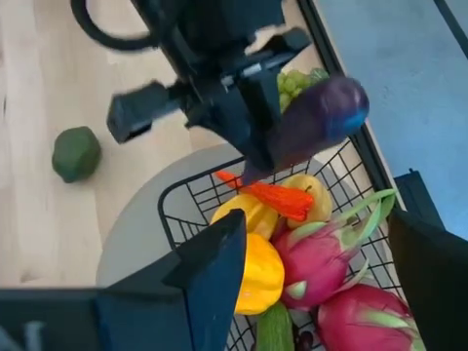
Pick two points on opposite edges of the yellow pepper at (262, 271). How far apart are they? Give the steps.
Physical size ≈ 7.1 cm
Opposite edges: (256, 314), (268, 241)
Size in pixels = √((268 − 256)² + (314 − 241)²) = 74 px
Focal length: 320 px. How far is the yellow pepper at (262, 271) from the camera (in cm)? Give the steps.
Depth = focal length × physical size / size in pixels = 320 × 7.1 / 74 = 30.7 cm
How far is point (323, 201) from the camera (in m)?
0.38
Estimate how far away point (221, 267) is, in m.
0.08
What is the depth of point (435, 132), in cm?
141.7
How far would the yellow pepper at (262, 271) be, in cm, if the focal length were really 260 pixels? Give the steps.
Depth = focal length × physical size / size in pixels = 260 × 7.1 / 74 = 24.9 cm
